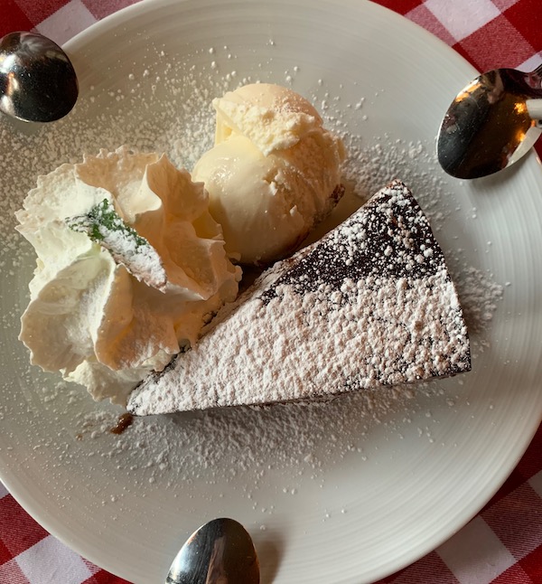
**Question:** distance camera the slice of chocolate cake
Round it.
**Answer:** 35 cm.

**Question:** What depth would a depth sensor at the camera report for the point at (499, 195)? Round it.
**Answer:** 38 cm.

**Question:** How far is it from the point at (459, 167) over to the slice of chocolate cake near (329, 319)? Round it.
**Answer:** 9 cm.

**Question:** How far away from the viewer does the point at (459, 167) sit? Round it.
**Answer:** 38 cm.

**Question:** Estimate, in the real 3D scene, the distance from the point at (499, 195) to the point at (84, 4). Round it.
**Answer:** 20 cm.

